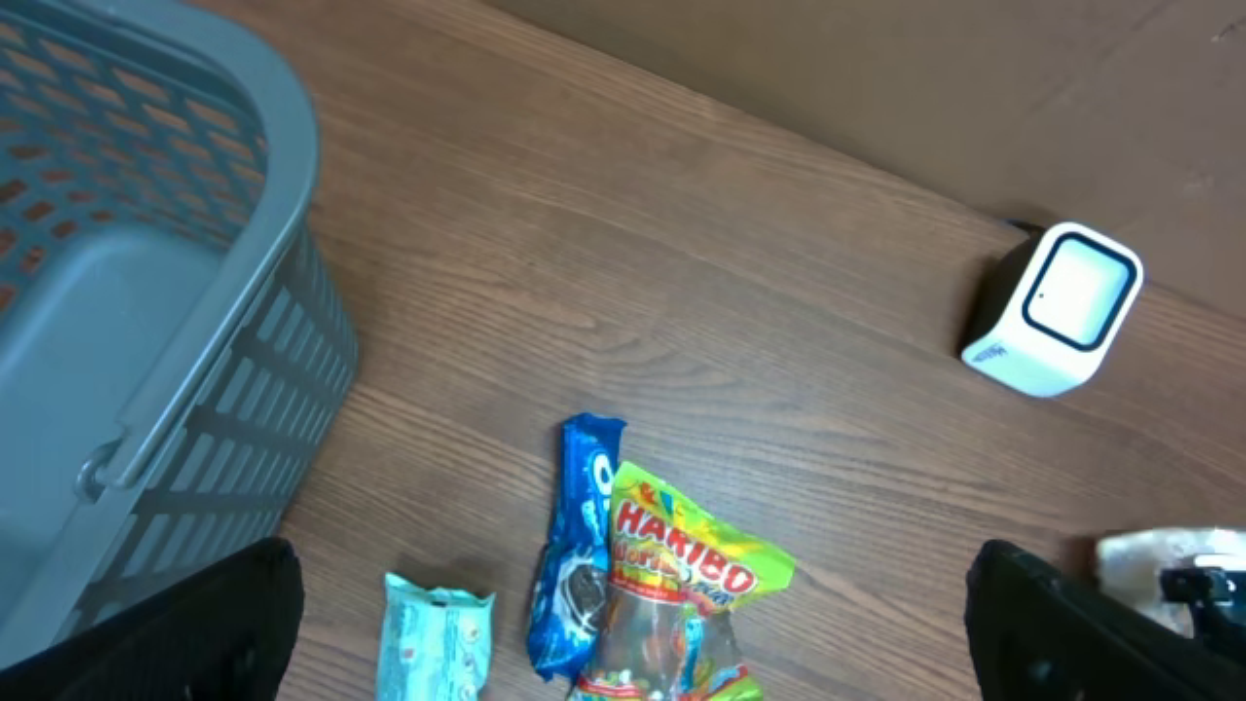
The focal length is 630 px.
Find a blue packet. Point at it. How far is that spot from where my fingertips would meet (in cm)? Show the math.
Where the fingertips would meet: at (620, 577), depth ≈ 9.5 cm
Blue packet: at (569, 594), depth ≈ 44.1 cm
Forward = object depth - fingertip depth = 44.1 - 9.5 = 34.6 cm
Right of the fingertips ≈ -3.9 cm
Down from the fingertips ≈ 13.5 cm
Distance = √(forward² + right² + down²) = √(34.6² + (-3.9)² + 13.5²) = 37.3 cm
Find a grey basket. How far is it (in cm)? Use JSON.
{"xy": [180, 351], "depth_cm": 21.9}
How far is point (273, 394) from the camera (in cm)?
33.2
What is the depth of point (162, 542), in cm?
27.4
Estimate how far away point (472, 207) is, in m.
0.55
